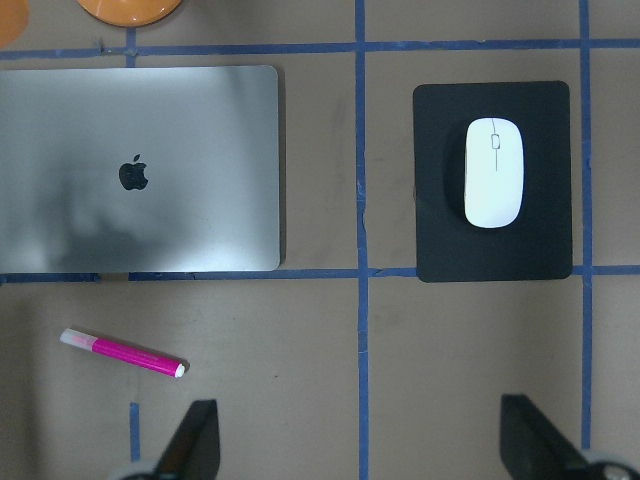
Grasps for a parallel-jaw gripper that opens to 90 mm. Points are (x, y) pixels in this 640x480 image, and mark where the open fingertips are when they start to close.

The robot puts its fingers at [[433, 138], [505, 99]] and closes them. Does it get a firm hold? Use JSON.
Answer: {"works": false, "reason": "slips"}

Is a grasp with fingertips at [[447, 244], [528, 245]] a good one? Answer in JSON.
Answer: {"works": false, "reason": "misses"}

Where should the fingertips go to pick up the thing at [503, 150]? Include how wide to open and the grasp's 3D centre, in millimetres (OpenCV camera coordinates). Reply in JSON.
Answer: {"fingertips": [[450, 172], [525, 174]], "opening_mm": 78, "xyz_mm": [173, -69, 484]}

